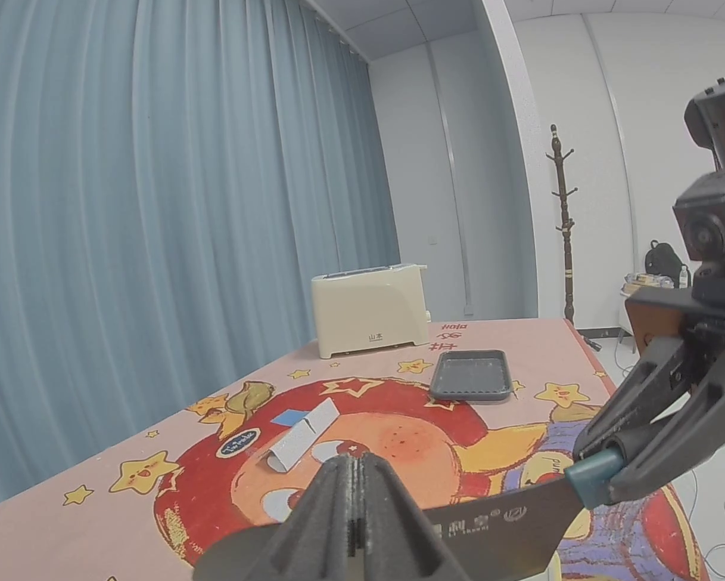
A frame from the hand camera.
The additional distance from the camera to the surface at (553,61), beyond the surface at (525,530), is 6.6ft.
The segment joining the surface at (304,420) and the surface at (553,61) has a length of 10.8ft.
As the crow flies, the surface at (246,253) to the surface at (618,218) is 9.1ft.
